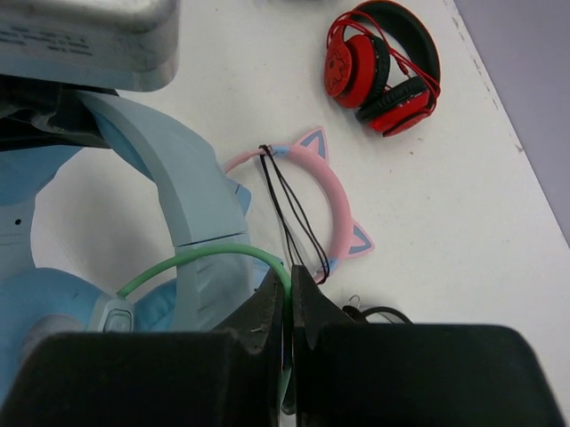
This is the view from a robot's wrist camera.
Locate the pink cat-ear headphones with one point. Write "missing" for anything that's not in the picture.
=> column 331, row 191
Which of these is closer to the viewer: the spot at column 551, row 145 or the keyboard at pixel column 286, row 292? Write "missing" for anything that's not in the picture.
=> missing
